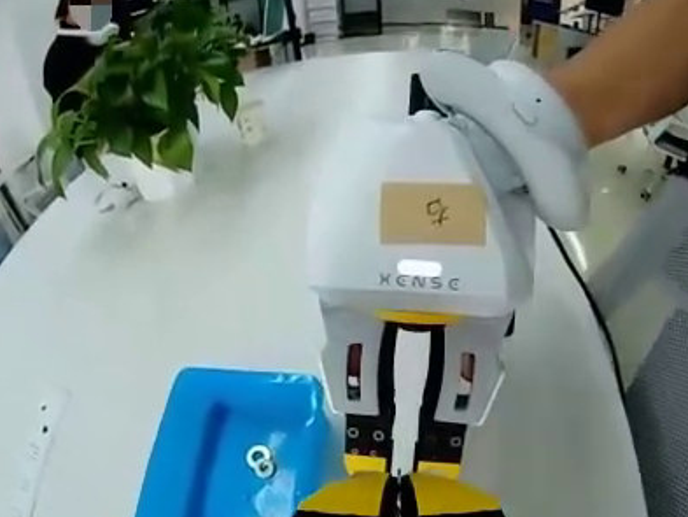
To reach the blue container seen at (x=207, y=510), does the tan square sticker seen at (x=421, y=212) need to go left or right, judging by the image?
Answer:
left
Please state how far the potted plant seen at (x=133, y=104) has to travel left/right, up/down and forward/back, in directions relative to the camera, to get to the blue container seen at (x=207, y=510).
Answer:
right 22.6 centimetres; down 44.1 centimetres; back 14.0 centimetres
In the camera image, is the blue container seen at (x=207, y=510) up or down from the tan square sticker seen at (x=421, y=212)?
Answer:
down
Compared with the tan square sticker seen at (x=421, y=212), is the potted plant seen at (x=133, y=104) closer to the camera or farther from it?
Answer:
farther
